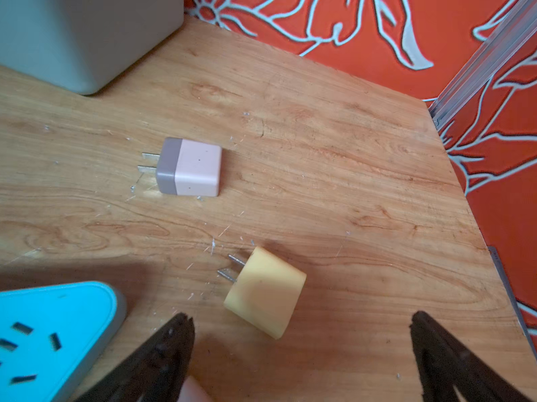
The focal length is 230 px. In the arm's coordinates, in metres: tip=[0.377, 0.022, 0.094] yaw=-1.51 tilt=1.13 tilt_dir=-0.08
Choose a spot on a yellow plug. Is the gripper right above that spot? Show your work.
Yellow plug: at (264, 292)
Going straight down, the gripper lands at: (268, 345)
Gap right in the image ≈ -0.011 m
Gap up in the image ≈ 0.025 m
Image right, in the arm's axes = (cos(yaw), sin(yaw)) = (cos(-1.51), sin(-1.51)) = (0.061, -0.998)
Image up, in the arm's axes = (-sin(yaw), cos(yaw)) = (0.998, 0.061)
Move = gap right × image right + gap up × image up = -0.011 × (0.061, -0.998) + 0.025 × (0.998, 0.061) = (0.024, 0.013) m
Target = tip + move = (0.377, 0.022) + (0.024, 0.013) = (0.401, 0.035) m
Length of the move = √(0.024² + 0.013²) = 0.027 m
Lined up (within 0.02 m)? 0.027 ≥ 0.02, so no
